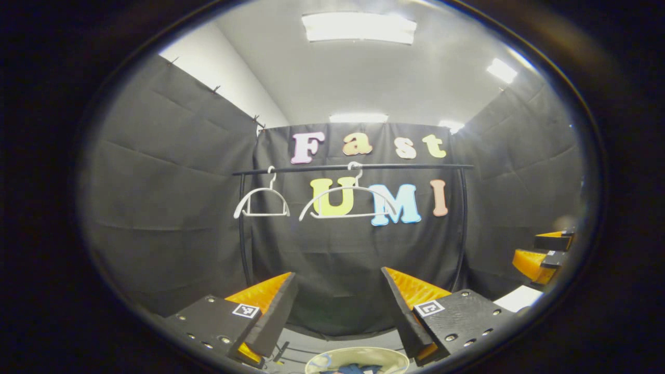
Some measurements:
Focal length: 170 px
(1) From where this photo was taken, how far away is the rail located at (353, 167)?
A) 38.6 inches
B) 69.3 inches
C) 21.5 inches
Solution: C) 21.5 inches
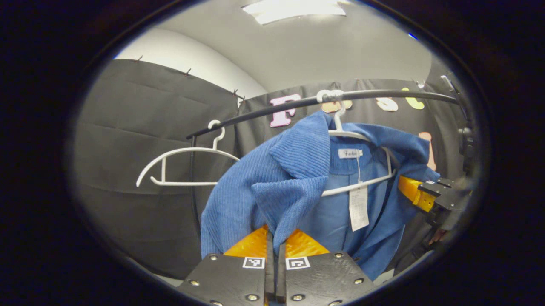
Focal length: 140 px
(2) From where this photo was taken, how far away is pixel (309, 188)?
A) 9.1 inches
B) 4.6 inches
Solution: B) 4.6 inches
